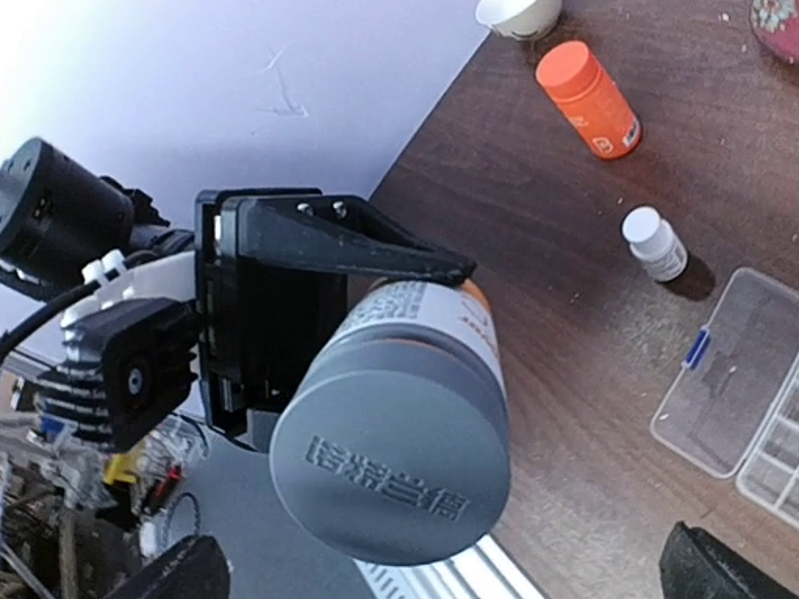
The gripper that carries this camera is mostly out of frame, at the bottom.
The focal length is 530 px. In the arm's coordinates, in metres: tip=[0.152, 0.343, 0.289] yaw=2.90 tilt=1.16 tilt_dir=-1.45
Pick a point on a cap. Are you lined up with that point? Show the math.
Cap: pixel (390, 455)
Going straight down, the gripper lands at: (728, 568)
Error right in the image ≈ -0.005 m
Error up in the image ≈ 0.023 m
Image right, in the arm's axes = (cos(yaw), sin(yaw)) = (cos(2.90), sin(2.90)) = (-0.971, 0.239)
Image up, in the arm's axes = (-sin(yaw), cos(yaw)) = (-0.239, -0.971)
Move = error right × image right + error up × image up = -0.005 × (-0.971, 0.239) + 0.023 × (-0.239, -0.971) = (-0.001, -0.024) m
New position = tip + move = (0.152, 0.343) + (-0.001, -0.024) = (0.151, 0.319) m
Distance to move = √((-0.001)² + (-0.024)²) = 0.024 m
Lined up (within 0.02 m)? 0.024 ≥ 0.02, so no
